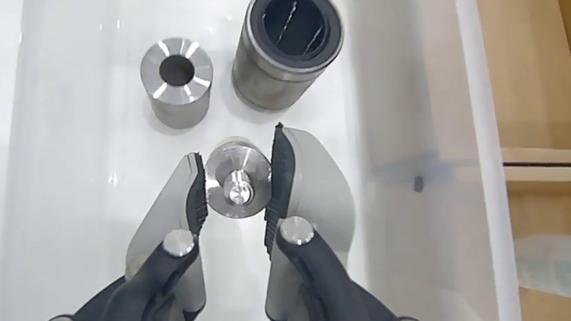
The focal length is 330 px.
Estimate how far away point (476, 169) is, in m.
0.140
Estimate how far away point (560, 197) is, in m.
0.246
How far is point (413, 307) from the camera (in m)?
0.182
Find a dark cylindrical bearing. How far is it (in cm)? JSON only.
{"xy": [291, 37], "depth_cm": 19.2}
